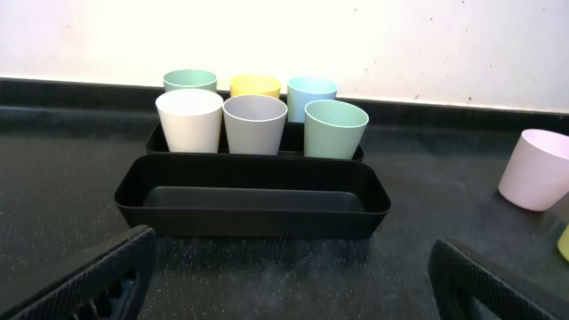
- Report the longest visible dimension of the empty black tray at [253, 218].
- Based on the photo, the length of the empty black tray at [253, 218] is estimated at 27.2cm.
- If I drew a straight line from the pink cup at [538, 169] to the empty black tray at [253, 218], how long would it be?
- The 3D distance between the pink cup at [538, 169] and the empty black tray at [253, 218] comes to 35.1cm.
